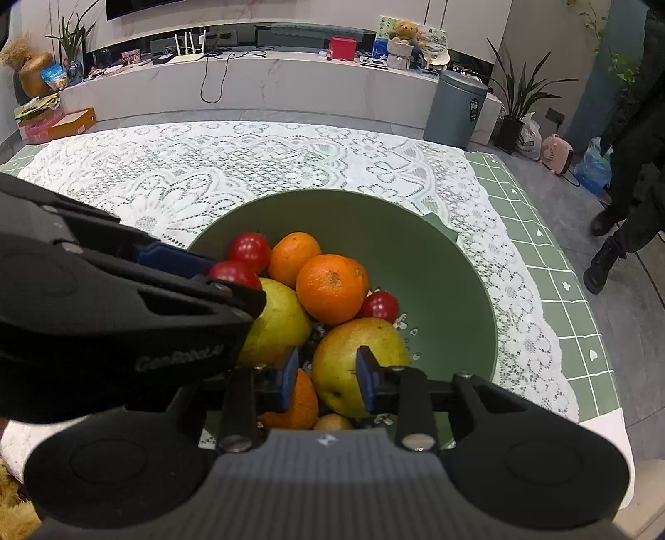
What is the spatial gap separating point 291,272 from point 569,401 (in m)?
0.286

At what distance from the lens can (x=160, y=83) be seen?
4.263ft

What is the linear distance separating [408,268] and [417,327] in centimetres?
4.7

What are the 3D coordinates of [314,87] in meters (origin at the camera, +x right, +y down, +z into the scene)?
(-0.071, -0.988, 1.385)

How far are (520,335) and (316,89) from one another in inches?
61.10

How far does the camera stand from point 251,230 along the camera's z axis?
0.719 feet

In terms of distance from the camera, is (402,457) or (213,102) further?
(213,102)

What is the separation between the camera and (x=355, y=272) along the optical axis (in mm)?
196

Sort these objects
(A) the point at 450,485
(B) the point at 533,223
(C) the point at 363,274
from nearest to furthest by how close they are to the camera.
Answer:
1. (A) the point at 450,485
2. (C) the point at 363,274
3. (B) the point at 533,223

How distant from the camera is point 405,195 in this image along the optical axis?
1.230ft

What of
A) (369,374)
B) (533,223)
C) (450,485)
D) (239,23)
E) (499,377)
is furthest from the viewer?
(239,23)

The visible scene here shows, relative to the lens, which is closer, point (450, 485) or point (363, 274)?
point (450, 485)

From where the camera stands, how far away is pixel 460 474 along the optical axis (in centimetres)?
4.5

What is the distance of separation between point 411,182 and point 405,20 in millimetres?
1583

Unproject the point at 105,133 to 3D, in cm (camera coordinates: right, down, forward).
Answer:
(-44.7, -29.4, 45.6)

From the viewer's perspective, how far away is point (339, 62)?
1.297 meters

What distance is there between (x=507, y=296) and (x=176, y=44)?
2027 millimetres

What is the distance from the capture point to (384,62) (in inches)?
54.49

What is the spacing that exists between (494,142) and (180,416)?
2.042 metres

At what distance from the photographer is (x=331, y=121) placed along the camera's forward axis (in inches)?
57.29

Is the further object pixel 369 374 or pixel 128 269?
pixel 369 374

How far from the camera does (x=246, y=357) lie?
0.179 metres

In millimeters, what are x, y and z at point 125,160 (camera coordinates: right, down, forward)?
(-316, -185, 387)
